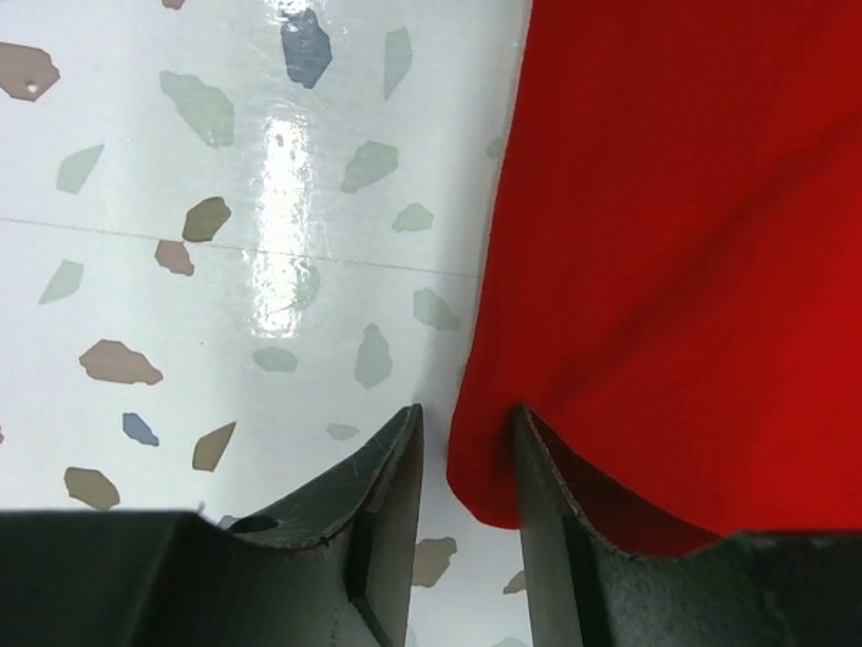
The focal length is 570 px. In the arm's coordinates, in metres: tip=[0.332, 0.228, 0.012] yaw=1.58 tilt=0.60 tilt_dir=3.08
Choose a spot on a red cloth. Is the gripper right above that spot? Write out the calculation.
Red cloth: at (699, 294)
Going straight down, the gripper lands at: (465, 419)
Offset right in the picture ~ 0.058 m
Offset up in the picture ~ 0.033 m
Picture right, in the arm's axes = (cos(yaw), sin(yaw)) = (cos(1.58), sin(1.58)) = (-0.009, 1.000)
Picture up, in the arm's axes = (-sin(yaw), cos(yaw)) = (-1.000, -0.009)
Move = offset right * picture right + offset up * picture up = 0.058 * (-0.009, 1.000) + 0.033 * (-1.000, -0.009) = (-0.034, 0.058) m
Goal = tip + move = (0.332, 0.228) + (-0.034, 0.058) = (0.298, 0.286) m
Distance to move = sqrt((-0.034)**2 + 0.058**2) = 0.067 m
Lined up (within 0.02 m)? 0.067 >= 0.02, so no
